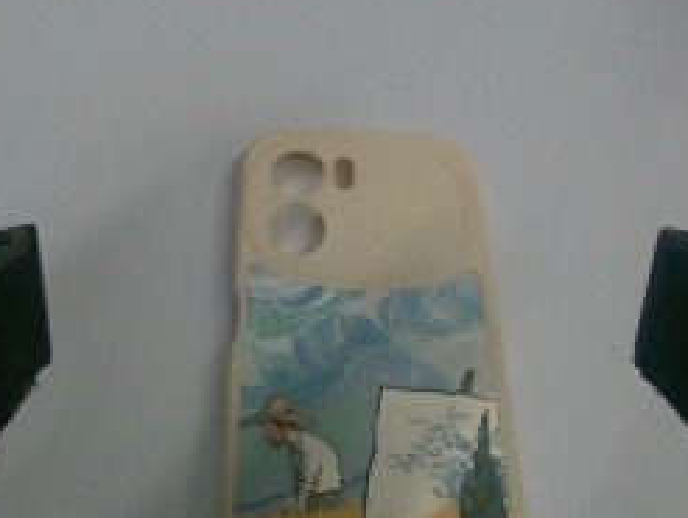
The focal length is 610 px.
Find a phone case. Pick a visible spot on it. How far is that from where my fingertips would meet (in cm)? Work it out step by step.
Where the fingertips would meet: at (339, 248), depth ≈ 11.4 cm
Phone case: at (362, 348), depth ≈ 18.6 cm
Ahead = object depth - fingertip depth = 18.6 - 11.4 = 7.2 cm
Right of the fingertips ≈ 1.3 cm
Down from the fingertips ≈ 3.6 cm
Straight-line distance = √(ahead² + right² + down²) = √(7.2² + 1.3² + 3.6²) = 8.2 cm
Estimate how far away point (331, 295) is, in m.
0.194
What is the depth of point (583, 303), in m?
0.206
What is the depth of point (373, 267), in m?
0.200
